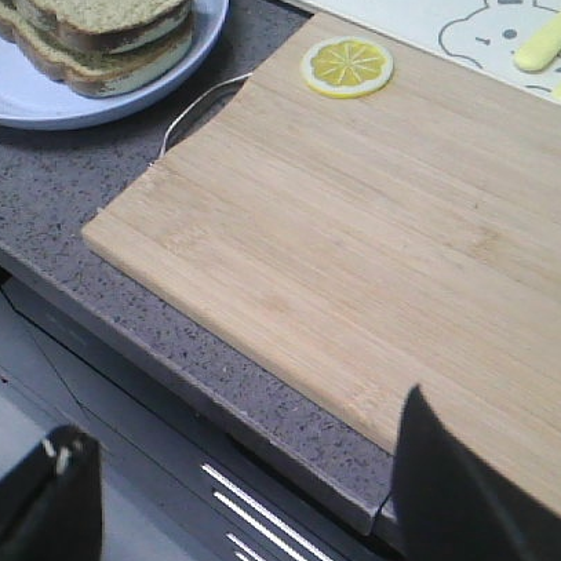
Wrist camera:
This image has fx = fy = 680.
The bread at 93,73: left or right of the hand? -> Left.
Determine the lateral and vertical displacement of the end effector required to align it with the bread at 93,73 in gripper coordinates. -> Left: 95 mm, then up: 43 mm.
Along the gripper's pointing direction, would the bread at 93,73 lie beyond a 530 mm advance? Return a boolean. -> False
